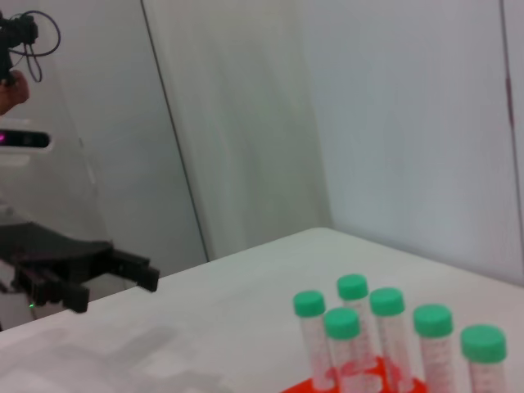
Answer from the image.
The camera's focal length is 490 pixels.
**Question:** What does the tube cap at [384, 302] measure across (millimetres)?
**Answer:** 20 mm.

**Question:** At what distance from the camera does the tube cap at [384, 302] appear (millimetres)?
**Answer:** 310 mm.

